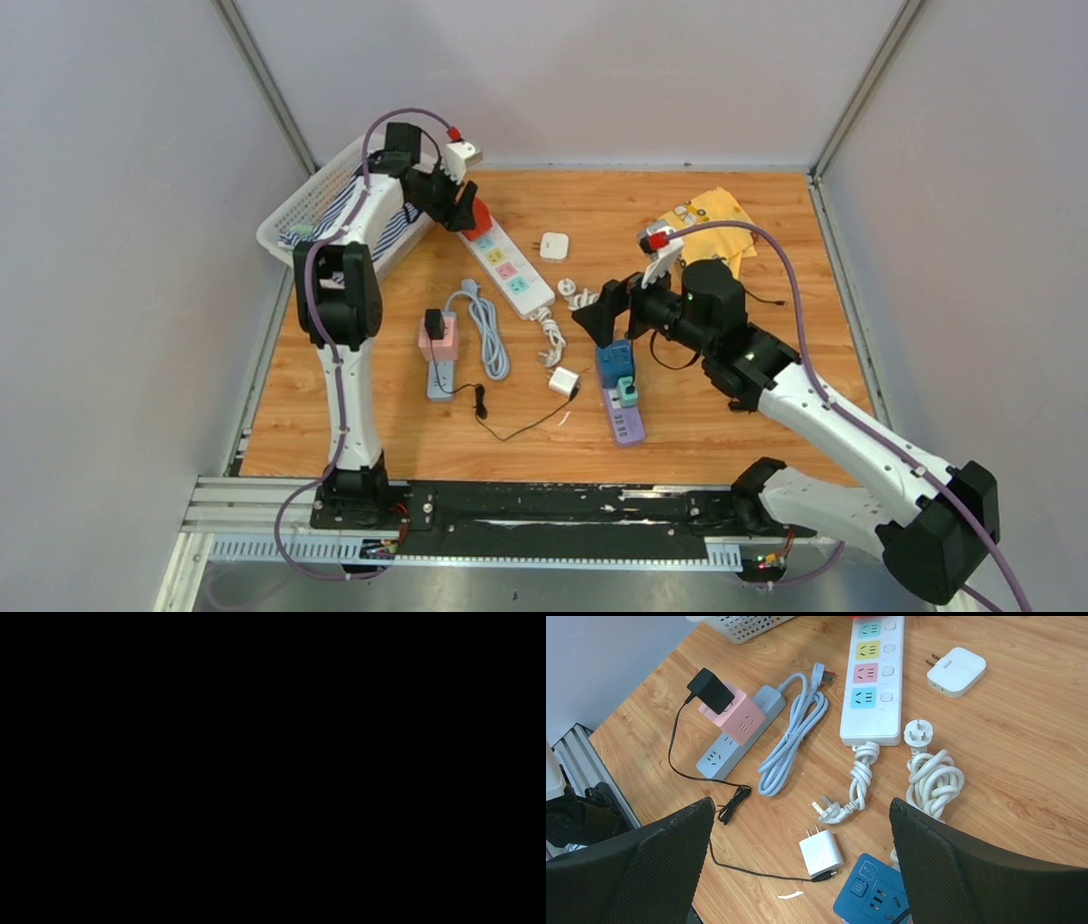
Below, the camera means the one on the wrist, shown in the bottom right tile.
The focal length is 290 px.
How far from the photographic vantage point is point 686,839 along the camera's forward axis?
117mm

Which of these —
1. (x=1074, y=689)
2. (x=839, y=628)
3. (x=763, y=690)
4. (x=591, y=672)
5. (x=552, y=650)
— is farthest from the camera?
(x=591, y=672)

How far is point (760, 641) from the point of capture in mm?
554

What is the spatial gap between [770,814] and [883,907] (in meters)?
0.212

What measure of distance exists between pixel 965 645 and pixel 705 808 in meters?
0.435

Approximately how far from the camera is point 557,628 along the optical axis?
52.8 cm

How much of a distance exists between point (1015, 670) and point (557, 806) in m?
0.627

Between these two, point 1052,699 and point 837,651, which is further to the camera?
point 837,651

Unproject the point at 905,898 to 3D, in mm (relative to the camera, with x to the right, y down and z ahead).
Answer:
(73, 106, 243)

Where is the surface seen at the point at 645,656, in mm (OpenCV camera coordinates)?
(-395, -261, 654)

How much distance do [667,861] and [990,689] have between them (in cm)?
42.2

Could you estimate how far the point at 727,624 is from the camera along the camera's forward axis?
0.498 metres

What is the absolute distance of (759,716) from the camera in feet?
1.407

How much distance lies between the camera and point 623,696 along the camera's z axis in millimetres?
673

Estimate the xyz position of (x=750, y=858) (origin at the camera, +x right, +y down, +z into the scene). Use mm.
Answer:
(-91, 121, 396)

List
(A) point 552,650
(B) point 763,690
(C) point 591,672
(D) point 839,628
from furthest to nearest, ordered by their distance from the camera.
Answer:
(C) point 591,672 > (A) point 552,650 > (D) point 839,628 > (B) point 763,690

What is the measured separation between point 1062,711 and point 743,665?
0.490 meters

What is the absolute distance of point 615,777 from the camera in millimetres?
537

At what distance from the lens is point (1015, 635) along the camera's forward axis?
1.314 feet

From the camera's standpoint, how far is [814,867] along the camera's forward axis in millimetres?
340

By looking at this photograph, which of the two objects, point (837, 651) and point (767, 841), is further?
point (837, 651)

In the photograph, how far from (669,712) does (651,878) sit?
0.543 m

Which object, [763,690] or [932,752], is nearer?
[932,752]
